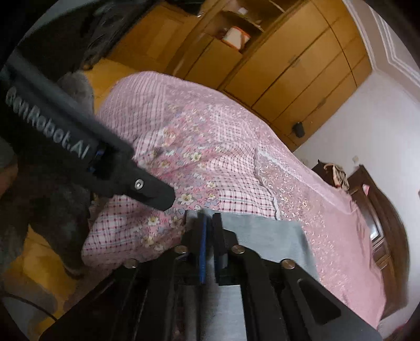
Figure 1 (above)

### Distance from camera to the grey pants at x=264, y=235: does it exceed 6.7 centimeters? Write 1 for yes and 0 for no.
1

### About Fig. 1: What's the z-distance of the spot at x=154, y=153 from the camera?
16.5 centimeters

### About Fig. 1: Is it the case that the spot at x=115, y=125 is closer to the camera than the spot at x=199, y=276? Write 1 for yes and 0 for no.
0

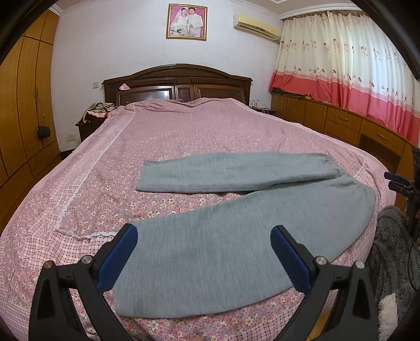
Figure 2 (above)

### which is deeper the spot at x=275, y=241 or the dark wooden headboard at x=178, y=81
the dark wooden headboard at x=178, y=81

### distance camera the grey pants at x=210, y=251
19.2 centimeters

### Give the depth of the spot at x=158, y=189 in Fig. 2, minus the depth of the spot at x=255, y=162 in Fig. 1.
7.2 centimeters

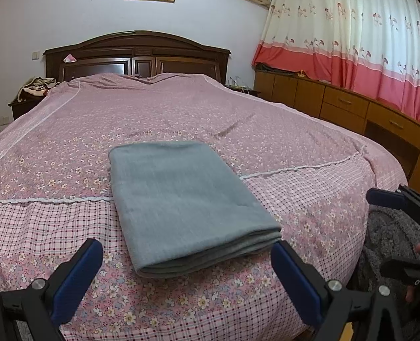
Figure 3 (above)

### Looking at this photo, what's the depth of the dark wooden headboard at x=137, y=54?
189.9 centimeters

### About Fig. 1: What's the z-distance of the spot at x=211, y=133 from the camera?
21.4 centimeters

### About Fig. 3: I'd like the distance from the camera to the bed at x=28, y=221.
16.2 centimeters

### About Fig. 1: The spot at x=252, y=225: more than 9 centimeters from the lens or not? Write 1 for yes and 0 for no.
1

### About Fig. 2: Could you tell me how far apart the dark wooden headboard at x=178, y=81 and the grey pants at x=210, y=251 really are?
214.3 centimeters

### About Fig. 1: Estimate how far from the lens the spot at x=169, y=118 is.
19.6 centimeters

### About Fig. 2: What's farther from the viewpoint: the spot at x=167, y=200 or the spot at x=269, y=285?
the spot at x=167, y=200

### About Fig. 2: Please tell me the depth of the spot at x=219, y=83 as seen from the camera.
199.1 centimeters

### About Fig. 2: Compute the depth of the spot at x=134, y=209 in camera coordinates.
26.3 centimeters

